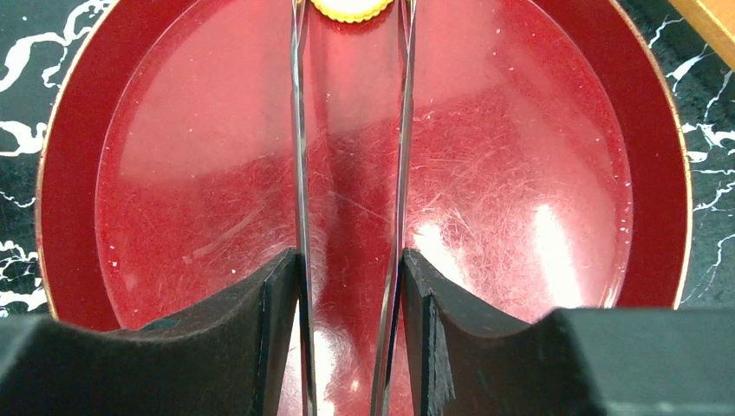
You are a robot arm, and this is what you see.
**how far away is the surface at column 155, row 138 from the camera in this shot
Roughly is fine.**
20 centimeters

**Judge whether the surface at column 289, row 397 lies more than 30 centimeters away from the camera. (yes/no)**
no

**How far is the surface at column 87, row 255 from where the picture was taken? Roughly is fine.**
19 centimeters

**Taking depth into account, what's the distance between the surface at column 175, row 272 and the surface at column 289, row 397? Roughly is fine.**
9 centimeters

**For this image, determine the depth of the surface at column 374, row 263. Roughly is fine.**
19 centimeters

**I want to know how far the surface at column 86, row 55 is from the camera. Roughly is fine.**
18 centimeters

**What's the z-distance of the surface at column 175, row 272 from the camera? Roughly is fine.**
20 centimeters

